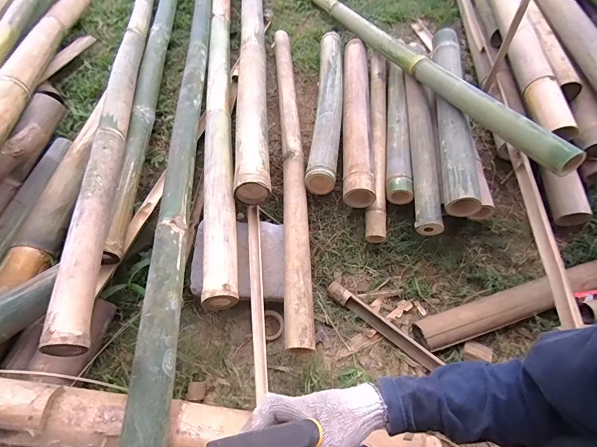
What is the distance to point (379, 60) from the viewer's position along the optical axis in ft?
3.367

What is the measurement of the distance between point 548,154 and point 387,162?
32.8 cm

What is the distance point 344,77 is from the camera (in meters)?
0.974

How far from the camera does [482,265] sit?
0.785 meters

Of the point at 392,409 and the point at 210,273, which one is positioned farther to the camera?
the point at 210,273

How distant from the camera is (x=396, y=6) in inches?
51.23

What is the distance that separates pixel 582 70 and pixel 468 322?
653 mm

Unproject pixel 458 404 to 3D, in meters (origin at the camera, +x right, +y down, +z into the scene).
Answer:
(0.186, 0.211, 0.394)

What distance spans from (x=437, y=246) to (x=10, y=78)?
1.110 metres

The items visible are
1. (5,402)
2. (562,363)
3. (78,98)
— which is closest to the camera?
(562,363)

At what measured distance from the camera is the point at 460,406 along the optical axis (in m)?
0.393

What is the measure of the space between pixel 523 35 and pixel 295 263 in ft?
2.632

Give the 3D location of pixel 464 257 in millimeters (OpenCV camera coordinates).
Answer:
(390, 80, 792)

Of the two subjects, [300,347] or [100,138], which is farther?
[100,138]

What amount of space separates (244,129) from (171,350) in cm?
50.7

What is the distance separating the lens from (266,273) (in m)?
0.727

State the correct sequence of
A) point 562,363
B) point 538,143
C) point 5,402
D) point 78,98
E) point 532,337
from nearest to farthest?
point 562,363, point 5,402, point 538,143, point 532,337, point 78,98

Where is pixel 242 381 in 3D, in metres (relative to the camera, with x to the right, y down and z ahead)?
(-0.111, 0.314, 0.672)

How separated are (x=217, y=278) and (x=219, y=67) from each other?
69.5cm

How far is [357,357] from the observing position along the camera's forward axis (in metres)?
0.717

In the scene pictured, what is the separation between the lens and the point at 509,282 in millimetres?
755

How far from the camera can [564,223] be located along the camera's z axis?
2.511 ft

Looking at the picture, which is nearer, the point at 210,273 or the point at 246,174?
the point at 210,273
